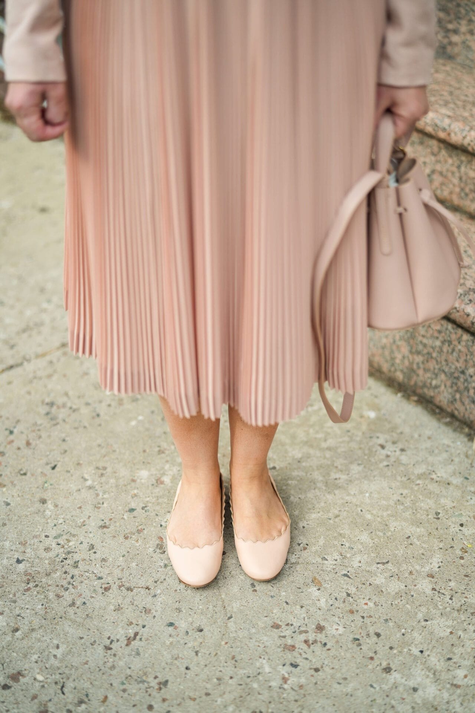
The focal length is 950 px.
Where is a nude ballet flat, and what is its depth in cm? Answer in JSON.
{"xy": [196, 557], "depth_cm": 140.8}
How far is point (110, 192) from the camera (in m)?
1.175
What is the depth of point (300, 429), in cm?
171.3
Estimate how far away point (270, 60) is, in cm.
109.9
